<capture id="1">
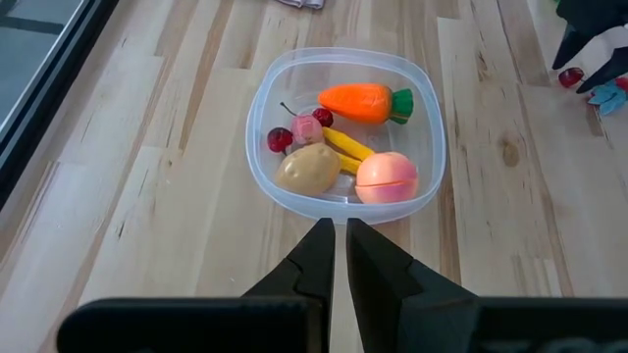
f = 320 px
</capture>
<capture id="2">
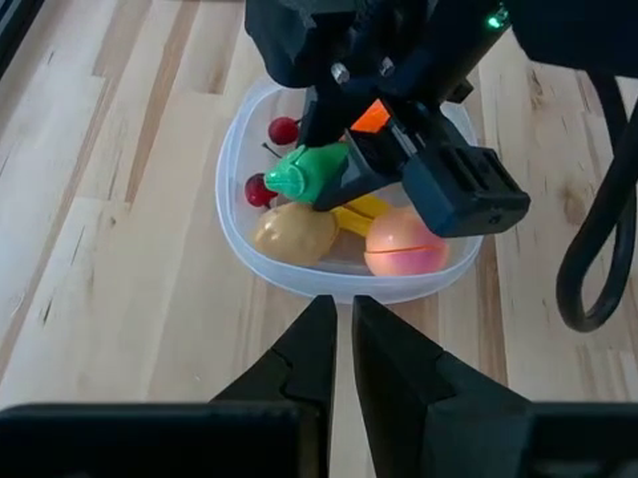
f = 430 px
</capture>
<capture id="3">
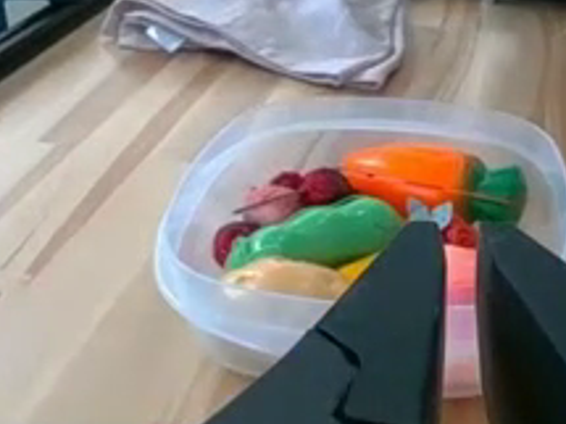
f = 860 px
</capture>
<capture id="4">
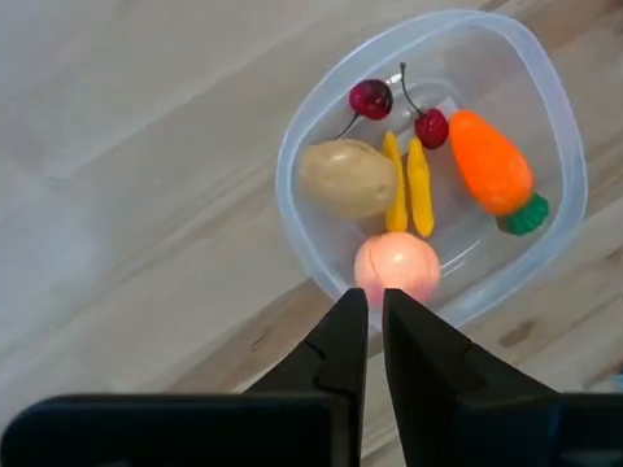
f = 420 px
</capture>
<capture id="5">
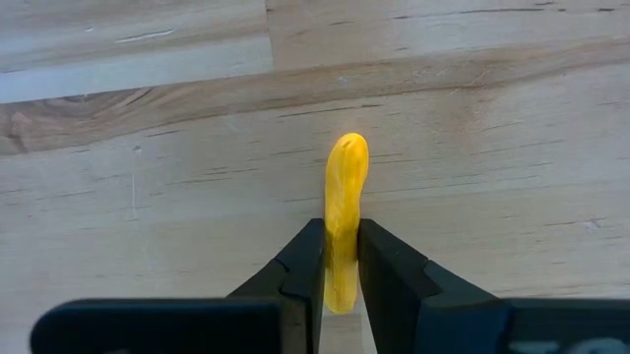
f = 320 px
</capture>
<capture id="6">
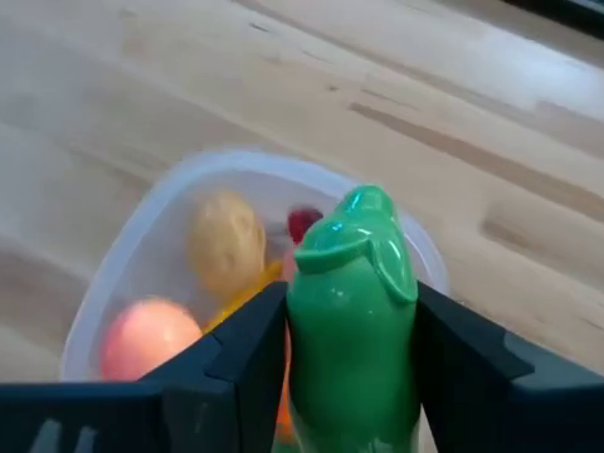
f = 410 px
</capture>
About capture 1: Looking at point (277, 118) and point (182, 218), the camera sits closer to point (182, 218).
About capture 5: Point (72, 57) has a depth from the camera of 89 mm.
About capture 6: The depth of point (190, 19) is 272 mm.
